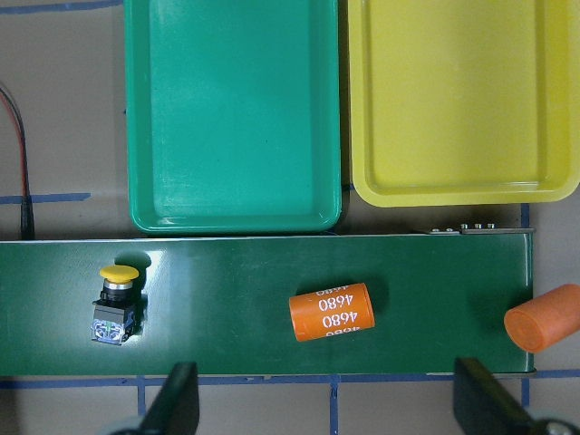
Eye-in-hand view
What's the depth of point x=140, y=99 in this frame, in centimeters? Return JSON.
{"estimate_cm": 51}
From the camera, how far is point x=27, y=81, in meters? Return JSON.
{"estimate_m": 0.53}
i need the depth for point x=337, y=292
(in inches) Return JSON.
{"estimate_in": 17}
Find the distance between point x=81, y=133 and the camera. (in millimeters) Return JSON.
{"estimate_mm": 527}
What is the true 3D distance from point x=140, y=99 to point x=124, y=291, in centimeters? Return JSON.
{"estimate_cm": 23}
